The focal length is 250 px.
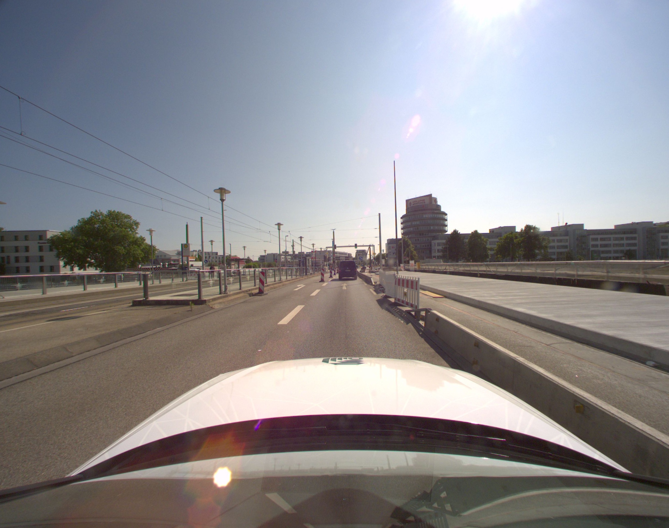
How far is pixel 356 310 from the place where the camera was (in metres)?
8.11

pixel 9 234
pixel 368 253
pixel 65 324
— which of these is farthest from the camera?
pixel 9 234

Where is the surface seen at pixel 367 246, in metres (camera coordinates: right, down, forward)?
(6.27, -3.50, 56.18)

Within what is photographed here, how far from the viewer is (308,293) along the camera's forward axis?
13642 mm

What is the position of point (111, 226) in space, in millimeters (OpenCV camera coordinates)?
(-62043, -9641, 68122)

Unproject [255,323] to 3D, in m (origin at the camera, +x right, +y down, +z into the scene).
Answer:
(-2.20, 1.58, 6.58)

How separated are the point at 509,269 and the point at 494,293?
26.1 ft

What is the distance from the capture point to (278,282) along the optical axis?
18.3 meters

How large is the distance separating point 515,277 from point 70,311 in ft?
70.6

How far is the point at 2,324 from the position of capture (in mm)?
6258

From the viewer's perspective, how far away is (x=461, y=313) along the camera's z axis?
7417 millimetres

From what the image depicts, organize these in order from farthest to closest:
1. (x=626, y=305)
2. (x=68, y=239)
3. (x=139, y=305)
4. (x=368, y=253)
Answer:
1. (x=68, y=239)
2. (x=368, y=253)
3. (x=139, y=305)
4. (x=626, y=305)

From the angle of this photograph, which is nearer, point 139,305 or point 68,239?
point 139,305

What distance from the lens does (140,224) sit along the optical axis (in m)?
75.5

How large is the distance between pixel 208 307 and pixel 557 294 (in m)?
12.5

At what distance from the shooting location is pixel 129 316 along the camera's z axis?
7.07 m

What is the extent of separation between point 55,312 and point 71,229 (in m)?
84.8

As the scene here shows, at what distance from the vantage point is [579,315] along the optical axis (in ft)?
19.3

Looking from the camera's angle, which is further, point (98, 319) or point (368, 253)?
point (368, 253)

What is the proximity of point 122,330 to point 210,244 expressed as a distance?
26.4m

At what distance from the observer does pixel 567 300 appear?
25.3ft

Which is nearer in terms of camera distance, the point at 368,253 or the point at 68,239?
the point at 368,253

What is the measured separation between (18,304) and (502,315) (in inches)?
717
